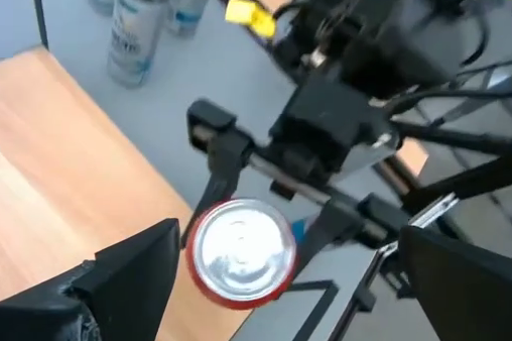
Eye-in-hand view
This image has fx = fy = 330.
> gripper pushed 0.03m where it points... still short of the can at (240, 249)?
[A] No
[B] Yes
B
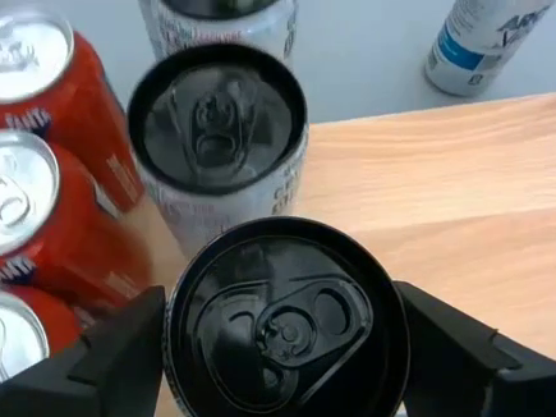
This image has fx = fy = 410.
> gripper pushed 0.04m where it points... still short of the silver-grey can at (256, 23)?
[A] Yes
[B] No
A
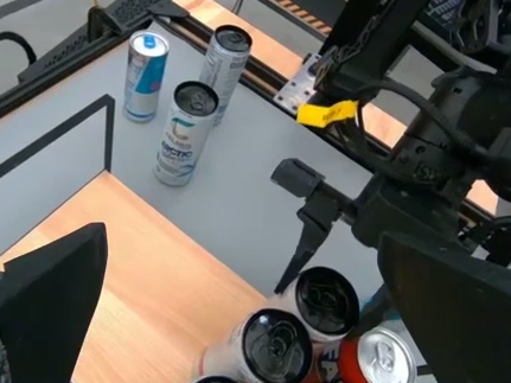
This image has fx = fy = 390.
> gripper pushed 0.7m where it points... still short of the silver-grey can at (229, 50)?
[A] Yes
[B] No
B
